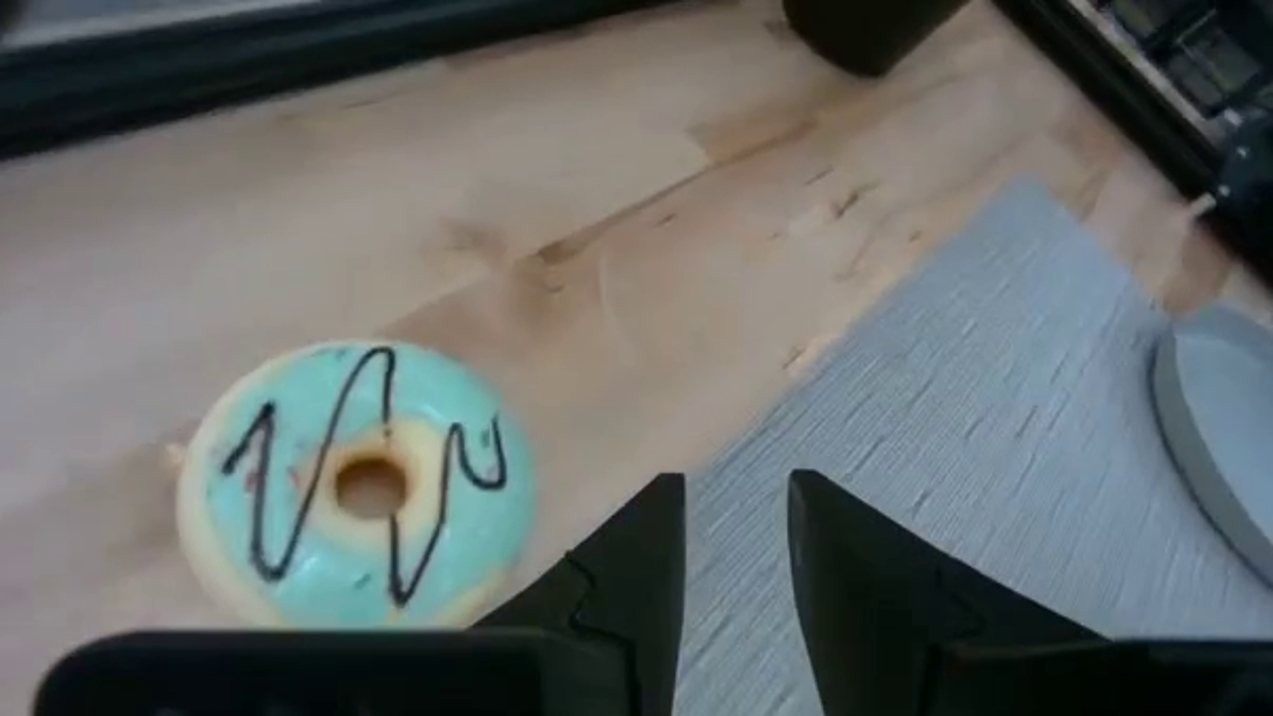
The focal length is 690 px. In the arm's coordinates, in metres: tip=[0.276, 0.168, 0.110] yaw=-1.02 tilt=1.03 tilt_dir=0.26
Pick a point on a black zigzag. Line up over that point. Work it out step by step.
Black zigzag: pixel (271, 573)
Where the gripper would land: (553, 662)
Gap right in the picture ≈ -0.072 m
Gap up in the picture ≈ 0.005 m
Picture right, in the arm's axes = (cos(yaw), sin(yaw)) = (cos(-1.02), sin(-1.02)) = (0.523, -0.852)
Picture up, in the arm's axes = (-sin(yaw), cos(yaw)) = (0.852, 0.523)
Move = gap right × picture right + gap up × picture up = -0.072 × (0.523, -0.852) + 0.005 × (0.852, 0.523) = (-0.033, 0.064) m
Goal = tip + move = (0.276, 0.168) + (-0.033, 0.064) = (0.243, 0.232) m
Distance to move = √((-0.033)² + 0.064²) = 0.072 m
Lined up before the move (within 0.02 m)? 0.072 ≥ 0.02, so no
